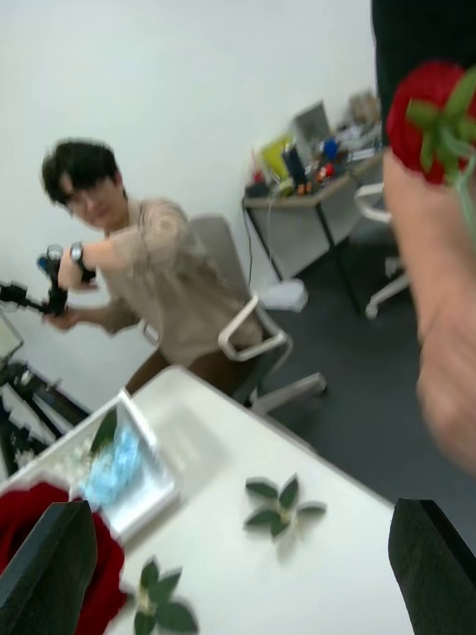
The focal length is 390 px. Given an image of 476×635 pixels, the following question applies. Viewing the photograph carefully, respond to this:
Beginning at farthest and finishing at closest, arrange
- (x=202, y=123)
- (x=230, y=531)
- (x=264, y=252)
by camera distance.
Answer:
(x=264, y=252) → (x=202, y=123) → (x=230, y=531)

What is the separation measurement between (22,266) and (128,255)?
4.650 ft

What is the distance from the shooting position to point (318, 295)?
8.584ft

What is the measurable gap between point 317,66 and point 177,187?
1204 millimetres

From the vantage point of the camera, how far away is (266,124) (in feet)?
7.99

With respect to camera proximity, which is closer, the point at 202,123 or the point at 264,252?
the point at 202,123

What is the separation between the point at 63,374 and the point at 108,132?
1363 mm

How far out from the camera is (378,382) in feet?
5.76

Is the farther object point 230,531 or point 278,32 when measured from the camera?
point 278,32

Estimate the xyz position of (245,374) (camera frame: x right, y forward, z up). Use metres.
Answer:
(0.024, 1.271, -0.184)

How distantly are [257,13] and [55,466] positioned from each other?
2.55 meters

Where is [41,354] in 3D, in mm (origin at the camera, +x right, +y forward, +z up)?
(-1099, 2174, -207)

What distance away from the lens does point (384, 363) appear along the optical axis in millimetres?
1837

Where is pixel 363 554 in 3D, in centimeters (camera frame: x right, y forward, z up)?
(16.0, 49.7, -30.2)

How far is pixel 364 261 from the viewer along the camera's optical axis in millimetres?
2688

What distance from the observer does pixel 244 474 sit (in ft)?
2.27

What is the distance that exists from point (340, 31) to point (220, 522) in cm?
291.3

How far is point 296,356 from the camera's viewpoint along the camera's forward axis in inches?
86.21

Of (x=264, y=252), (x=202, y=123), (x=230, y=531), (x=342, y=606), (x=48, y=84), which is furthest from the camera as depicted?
(x=264, y=252)

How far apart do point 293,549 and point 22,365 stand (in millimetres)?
964

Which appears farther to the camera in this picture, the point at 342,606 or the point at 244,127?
the point at 244,127

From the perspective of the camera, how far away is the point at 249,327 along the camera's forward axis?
1.28m

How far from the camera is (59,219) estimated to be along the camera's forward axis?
2.06m
